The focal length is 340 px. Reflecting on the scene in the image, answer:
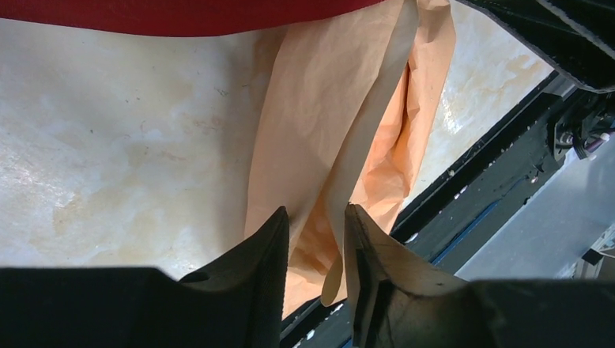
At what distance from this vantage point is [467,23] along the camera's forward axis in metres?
0.220

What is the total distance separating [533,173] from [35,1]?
425 mm

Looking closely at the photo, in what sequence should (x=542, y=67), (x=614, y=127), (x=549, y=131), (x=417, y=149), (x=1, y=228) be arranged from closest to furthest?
1. (x=1, y=228)
2. (x=417, y=149)
3. (x=542, y=67)
4. (x=549, y=131)
5. (x=614, y=127)

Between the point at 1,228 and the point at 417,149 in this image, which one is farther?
the point at 417,149

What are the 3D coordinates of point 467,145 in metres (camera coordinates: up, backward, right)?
(0.024, -0.289, 0.139)

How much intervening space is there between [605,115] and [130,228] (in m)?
0.467

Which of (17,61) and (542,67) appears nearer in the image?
(17,61)

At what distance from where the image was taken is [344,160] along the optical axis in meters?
0.144

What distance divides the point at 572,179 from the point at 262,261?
1.681 ft

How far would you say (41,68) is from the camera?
0.126 metres

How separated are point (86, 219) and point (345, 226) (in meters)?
0.119

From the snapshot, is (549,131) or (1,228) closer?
(1,228)

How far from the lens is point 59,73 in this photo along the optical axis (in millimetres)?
129

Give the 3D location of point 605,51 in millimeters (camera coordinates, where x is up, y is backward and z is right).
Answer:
(39, -103, 95)

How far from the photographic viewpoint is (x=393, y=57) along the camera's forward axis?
128mm

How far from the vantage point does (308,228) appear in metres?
0.169

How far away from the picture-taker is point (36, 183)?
0.469 feet

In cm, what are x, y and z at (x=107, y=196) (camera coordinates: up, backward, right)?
(-1.0, -16.0, -9.2)

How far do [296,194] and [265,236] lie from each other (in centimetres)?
4.7

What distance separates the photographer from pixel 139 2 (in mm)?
128

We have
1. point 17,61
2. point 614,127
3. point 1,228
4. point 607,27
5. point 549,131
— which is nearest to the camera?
point 607,27

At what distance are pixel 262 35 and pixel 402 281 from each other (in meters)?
0.131

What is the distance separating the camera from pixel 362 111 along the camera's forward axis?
13.6 centimetres
